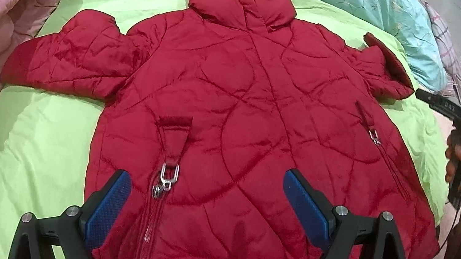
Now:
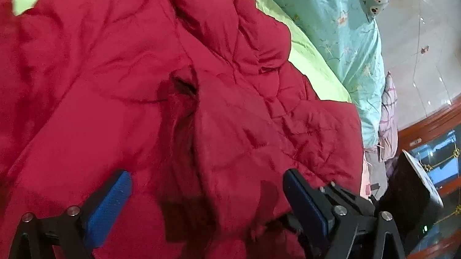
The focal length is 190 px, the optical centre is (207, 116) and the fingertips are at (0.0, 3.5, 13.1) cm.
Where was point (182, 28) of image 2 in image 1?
[207, 22]
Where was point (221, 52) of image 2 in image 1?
[236, 26]
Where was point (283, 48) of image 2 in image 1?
[281, 11]
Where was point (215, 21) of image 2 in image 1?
[223, 12]
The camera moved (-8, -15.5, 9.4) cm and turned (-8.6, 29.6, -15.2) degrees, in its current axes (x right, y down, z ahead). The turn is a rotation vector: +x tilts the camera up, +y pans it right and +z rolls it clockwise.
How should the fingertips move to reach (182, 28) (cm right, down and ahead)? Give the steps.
In image 1: (207, 22)
Lens distortion: too large to triangulate
Depth by eye ≈ 19.2 cm
Right of the camera ≈ -2.8 cm
Down from the camera ≈ -9.7 cm
Offset = (right, down, depth) − fingertips = (-2.8, -9.7, 19.2) − (0.0, 3.5, 13.1) = (-2.8, -13.2, 6.1) cm
Between the fingers? no
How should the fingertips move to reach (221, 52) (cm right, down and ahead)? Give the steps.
In image 1: (236, 26)
Lens distortion: too large to triangulate
Depth by eye ≈ 22.2 cm
Right of the camera ≈ 1.7 cm
Down from the camera ≈ -7.9 cm
Offset = (right, down, depth) − fingertips = (1.7, -7.9, 22.2) − (0.0, 3.5, 13.1) = (1.7, -11.4, 9.1) cm
Between the fingers? no
